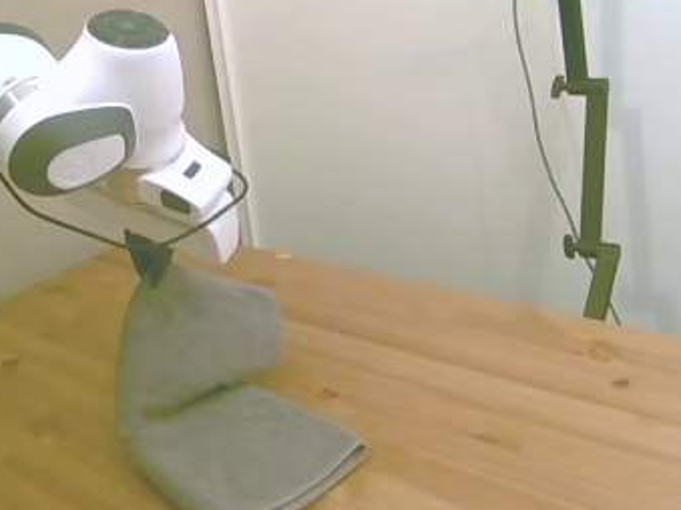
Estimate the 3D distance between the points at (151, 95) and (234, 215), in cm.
16.7
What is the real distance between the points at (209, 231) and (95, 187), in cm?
14.2
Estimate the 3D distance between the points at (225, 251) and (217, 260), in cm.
1.3
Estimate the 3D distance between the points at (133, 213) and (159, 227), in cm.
3.1
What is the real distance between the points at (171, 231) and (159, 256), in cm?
6.3
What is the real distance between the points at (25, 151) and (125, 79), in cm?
9.9
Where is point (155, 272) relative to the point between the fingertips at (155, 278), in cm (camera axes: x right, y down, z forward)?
0.5, -1.2, -3.0
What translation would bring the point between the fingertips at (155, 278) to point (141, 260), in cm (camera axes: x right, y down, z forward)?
-1.1, -2.5, -3.2
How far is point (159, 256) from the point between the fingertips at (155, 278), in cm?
6.4
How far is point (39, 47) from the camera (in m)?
0.71
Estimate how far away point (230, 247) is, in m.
0.78
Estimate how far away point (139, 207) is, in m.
0.79
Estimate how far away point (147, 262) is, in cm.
86.5
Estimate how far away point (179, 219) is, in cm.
77.9
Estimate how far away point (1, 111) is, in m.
0.64
